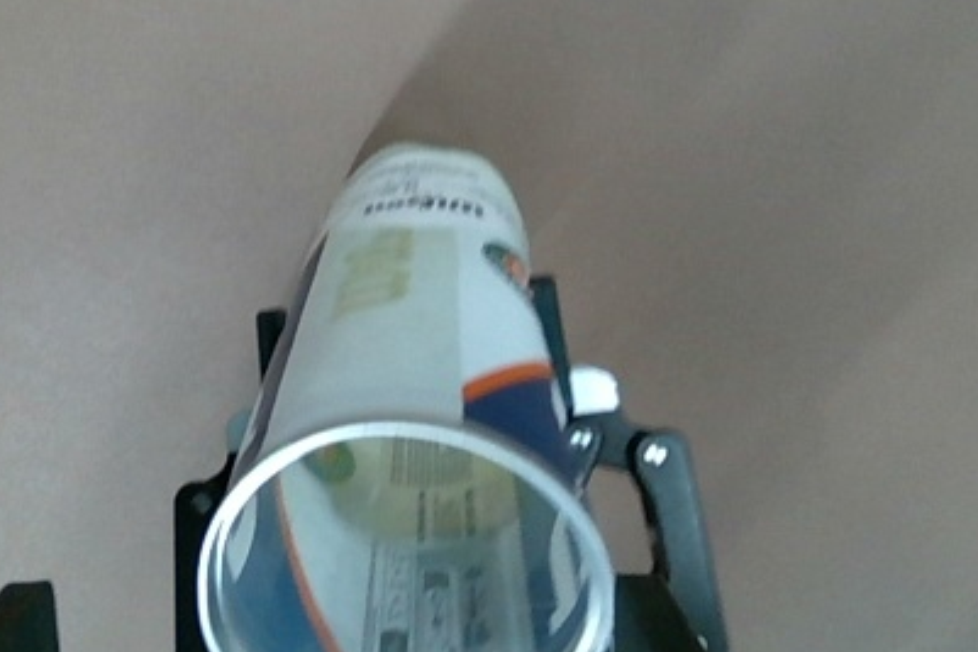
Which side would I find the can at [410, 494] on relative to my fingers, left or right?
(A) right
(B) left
A
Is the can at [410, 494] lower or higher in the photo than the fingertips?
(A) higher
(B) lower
A
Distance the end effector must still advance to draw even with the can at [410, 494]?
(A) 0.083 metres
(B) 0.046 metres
A
